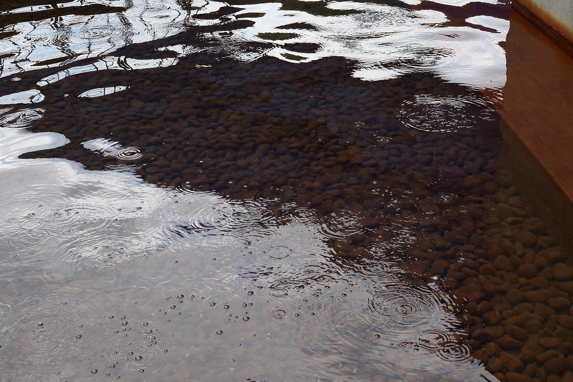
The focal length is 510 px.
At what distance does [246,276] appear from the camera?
1.89 meters

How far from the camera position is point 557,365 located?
1551 mm

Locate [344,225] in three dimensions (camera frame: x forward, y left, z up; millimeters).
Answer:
(2111, -240, -145)

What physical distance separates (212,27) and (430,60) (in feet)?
5.59

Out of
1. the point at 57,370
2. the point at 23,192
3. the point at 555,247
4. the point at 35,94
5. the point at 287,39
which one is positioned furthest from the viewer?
the point at 287,39

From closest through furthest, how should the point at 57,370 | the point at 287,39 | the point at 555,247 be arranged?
the point at 57,370
the point at 555,247
the point at 287,39

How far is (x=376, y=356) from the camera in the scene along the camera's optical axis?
1.60 metres

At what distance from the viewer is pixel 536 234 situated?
79.5 inches

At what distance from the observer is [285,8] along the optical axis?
433cm

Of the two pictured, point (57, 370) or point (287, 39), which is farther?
point (287, 39)

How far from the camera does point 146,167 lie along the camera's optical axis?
2.49 metres

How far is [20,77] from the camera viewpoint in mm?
3342

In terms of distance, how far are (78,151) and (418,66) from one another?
211cm

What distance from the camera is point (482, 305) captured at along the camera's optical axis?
1749mm

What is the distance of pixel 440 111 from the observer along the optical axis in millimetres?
2799

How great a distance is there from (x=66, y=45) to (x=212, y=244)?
252 centimetres

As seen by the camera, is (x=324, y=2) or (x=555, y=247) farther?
(x=324, y=2)

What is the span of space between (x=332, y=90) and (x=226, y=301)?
5.45 ft

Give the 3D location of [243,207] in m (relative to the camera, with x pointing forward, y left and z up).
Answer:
(2.23, 0.19, -0.07)

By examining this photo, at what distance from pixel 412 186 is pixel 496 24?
228 centimetres

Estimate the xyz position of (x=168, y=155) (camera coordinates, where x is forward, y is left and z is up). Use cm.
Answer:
(257, 60, 18)

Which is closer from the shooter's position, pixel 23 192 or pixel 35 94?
pixel 23 192

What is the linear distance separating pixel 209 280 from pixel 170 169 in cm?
79
